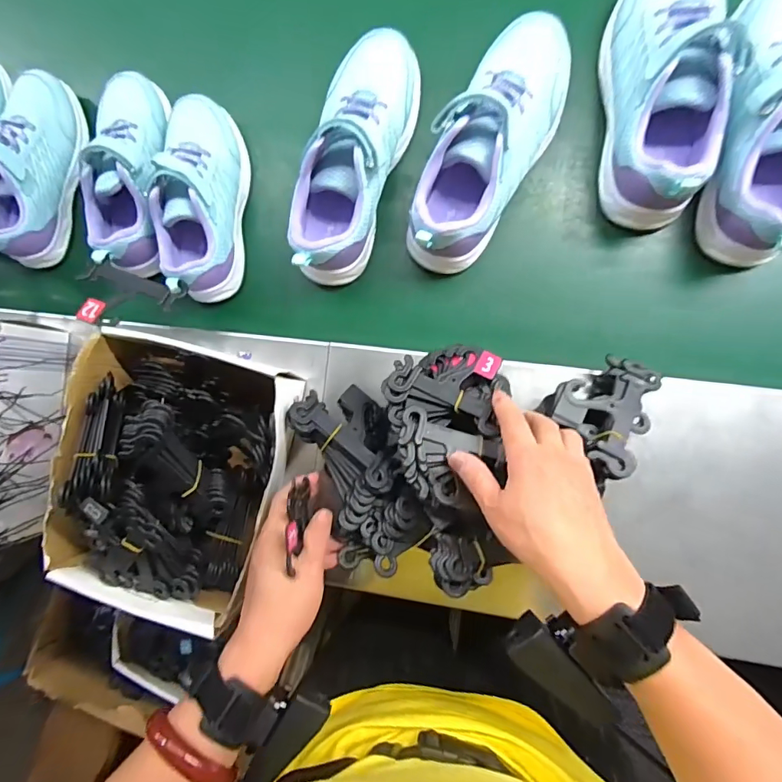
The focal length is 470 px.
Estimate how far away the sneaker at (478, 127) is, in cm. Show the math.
Edges: (561, 21), (414, 262)
Real size parallel to the image plane: about 25.4 cm
Apparent size = sqrt((561 - 414)^2 + (262 - 21)^2) = 282 px
Depth = focal length * real size / apparent size = 470 * 25.4 / 282 = 42.3 cm
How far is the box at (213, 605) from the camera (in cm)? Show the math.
Edges: (203, 346), (124, 612)
Real size parallel to the image plane: about 24.7 cm
Apparent size = sqrt((203 - 124)^2 + (612 - 346)^2) = 277 px
Depth = focal length * real size / apparent size = 470 * 24.7 / 277 = 41.9 cm
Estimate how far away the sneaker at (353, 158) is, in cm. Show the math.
Edges: (397, 30), (308, 279)
Real size parallel to the image plane: about 25.2 cm
Apparent size = sqrt((397 - 308)^2 + (279 - 30)^2) = 264 px
Depth = focal length * real size / apparent size = 470 * 25.2 / 264 = 44.9 cm
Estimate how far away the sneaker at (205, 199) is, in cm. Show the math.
Edges: (206, 96), (192, 298)
Real size parallel to the image plane: about 20.6 cm
Apparent size = sqrt((206 - 192)^2 + (298 - 96)^2) = 202 px
Depth = focal length * real size / apparent size = 470 * 20.6 / 202 = 47.9 cm
